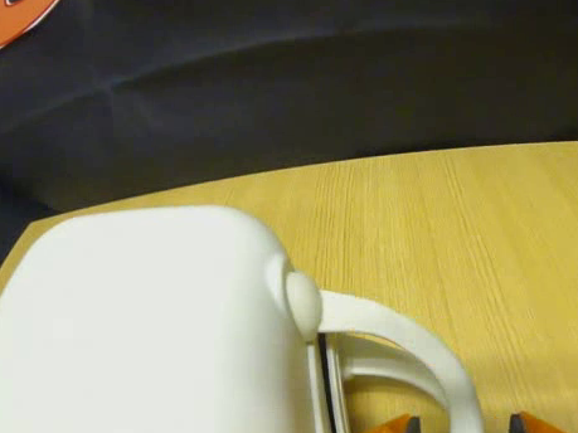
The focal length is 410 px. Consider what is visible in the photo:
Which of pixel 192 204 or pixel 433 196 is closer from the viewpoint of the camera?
pixel 433 196

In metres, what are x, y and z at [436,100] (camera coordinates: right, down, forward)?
(0.155, -0.153, 0.414)

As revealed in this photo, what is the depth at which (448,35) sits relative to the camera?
1.188 feet

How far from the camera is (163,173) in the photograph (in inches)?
20.67

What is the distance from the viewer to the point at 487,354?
23.9cm

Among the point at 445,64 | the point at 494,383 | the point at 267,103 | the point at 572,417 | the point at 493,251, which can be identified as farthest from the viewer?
the point at 267,103

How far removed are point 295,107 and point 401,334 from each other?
1.148 ft

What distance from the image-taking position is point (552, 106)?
0.39 meters

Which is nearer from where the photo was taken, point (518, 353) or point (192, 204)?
point (518, 353)

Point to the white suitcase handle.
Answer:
(426, 361)

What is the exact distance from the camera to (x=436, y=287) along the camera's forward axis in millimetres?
303

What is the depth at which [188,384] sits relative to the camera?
130 mm

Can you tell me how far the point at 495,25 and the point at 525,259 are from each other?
0.28 meters

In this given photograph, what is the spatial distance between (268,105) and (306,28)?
106 millimetres

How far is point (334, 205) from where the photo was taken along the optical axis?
16.62 inches

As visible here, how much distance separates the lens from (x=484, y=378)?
0.23m

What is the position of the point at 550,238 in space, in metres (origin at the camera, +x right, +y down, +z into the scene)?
(0.232, 0.020, 0.300)

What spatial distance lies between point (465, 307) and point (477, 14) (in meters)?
0.34
